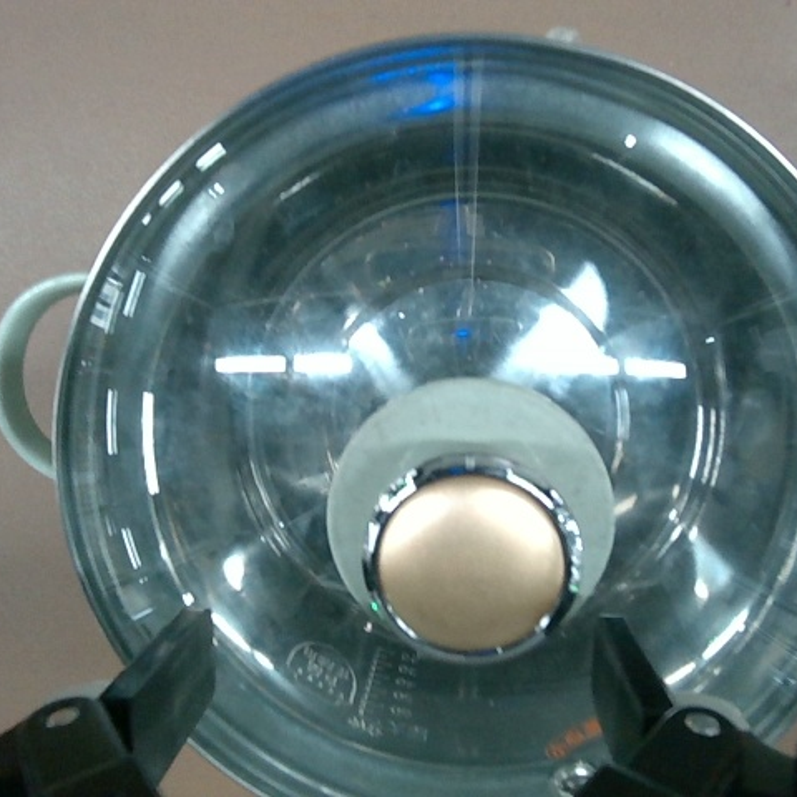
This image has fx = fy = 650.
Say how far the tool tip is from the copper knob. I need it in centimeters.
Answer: 5.1 cm
